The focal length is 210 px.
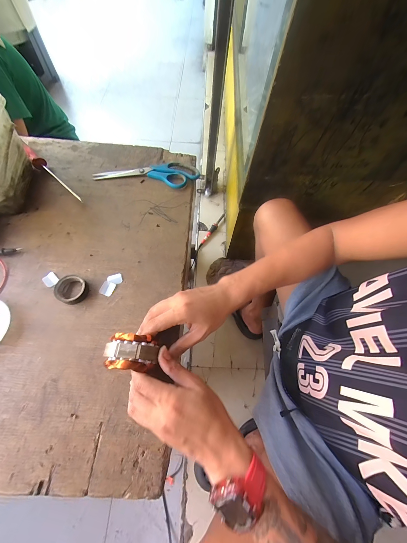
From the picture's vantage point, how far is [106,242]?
39.9 centimetres

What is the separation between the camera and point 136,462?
0.874 ft

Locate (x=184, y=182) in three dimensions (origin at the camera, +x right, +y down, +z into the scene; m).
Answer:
(-0.044, -0.201, 0.461)

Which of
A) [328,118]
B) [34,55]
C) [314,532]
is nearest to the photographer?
[314,532]

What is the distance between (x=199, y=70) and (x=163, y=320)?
2.808 metres

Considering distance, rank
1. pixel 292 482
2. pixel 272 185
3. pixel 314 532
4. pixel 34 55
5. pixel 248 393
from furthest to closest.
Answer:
pixel 34 55
pixel 248 393
pixel 272 185
pixel 292 482
pixel 314 532

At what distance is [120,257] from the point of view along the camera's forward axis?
38.5cm

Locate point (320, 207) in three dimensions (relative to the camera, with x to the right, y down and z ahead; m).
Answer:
(0.348, -0.191, 0.615)

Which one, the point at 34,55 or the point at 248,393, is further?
the point at 34,55

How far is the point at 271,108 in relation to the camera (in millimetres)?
389

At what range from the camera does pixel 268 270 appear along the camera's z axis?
0.339m

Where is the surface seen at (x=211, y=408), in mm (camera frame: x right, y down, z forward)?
(9, 161, 245)

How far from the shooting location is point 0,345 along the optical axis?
312 mm

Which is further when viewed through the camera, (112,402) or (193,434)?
(112,402)

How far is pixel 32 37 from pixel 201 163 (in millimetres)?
1782

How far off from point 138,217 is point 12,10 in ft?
7.520

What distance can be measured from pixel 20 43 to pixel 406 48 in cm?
260.2

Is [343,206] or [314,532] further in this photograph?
[343,206]

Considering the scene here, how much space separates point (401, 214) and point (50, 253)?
21.67 inches

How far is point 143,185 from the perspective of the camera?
465mm

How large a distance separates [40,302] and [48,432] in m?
0.188

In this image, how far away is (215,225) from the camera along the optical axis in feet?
3.301

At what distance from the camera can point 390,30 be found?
0.292 m
